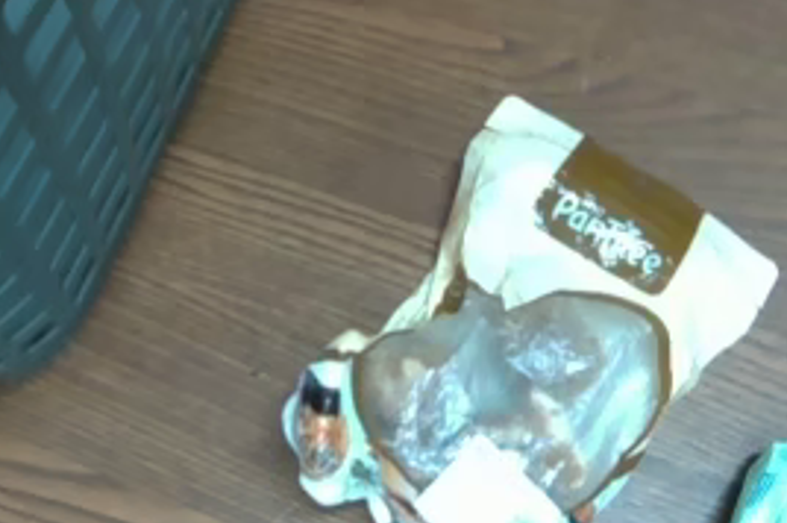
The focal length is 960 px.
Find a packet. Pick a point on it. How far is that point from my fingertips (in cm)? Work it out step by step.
Where the fingertips would meet: pixel (358, 508), depth ≈ 9.5 cm
Packet: pixel (465, 418), depth ≈ 38.6 cm
Ahead = object depth - fingertip depth = 38.6 - 9.5 = 29.1 cm
Right of the fingertips ≈ 4.0 cm
Down from the fingertips ≈ 6.7 cm
Total distance = sqrt(ahead^2 + right^2 + down^2) = sqrt(29.1^2 + 4.0^2 + 6.7^2) = 30.1 cm
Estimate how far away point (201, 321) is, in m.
0.448
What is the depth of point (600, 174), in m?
0.454
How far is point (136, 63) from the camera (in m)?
0.372
